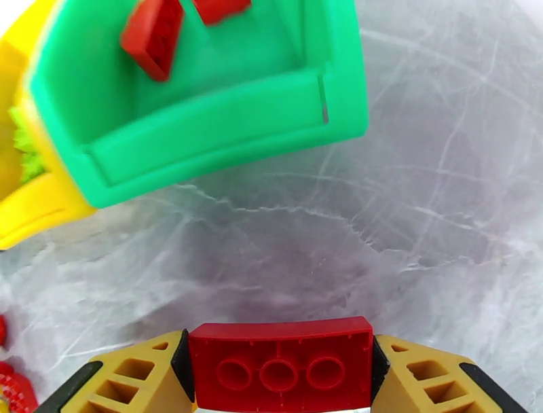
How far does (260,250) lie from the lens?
126mm

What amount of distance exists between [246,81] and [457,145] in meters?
0.113

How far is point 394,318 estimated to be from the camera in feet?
0.373

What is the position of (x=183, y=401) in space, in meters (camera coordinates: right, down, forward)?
(-0.028, 0.057, 0.065)

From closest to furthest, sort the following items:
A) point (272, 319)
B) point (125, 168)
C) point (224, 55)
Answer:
point (125, 168), point (272, 319), point (224, 55)

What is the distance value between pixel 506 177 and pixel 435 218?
54 mm

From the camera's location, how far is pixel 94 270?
0.137 m

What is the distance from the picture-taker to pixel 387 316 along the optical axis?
0.375 feet

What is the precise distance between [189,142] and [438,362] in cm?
10.9

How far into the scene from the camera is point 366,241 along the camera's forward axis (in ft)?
0.395

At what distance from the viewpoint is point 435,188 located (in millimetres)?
119

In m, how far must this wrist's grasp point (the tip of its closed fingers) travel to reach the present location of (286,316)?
0.030

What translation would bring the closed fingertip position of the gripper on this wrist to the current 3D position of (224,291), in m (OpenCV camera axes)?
(-0.027, -0.011, 0.036)

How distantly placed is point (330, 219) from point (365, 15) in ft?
0.415

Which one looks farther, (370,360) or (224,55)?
(224,55)

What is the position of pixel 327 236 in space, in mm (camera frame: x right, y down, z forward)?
(21, 12, 123)

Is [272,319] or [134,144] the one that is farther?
[272,319]

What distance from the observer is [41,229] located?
0.371 feet

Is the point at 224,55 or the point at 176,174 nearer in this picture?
the point at 176,174

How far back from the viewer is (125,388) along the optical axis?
5.4cm

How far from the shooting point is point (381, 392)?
7.0cm

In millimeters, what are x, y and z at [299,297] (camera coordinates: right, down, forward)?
(9, 39, 121)

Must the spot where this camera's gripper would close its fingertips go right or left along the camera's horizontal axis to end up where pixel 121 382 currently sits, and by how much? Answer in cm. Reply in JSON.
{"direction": "left", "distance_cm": 4.4}

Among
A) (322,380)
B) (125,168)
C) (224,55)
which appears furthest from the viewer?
(224,55)

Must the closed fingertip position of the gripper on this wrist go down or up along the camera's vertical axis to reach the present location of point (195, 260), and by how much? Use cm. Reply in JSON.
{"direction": "up", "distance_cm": 2.5}

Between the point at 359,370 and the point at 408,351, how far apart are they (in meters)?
0.017

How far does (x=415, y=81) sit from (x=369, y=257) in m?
0.095
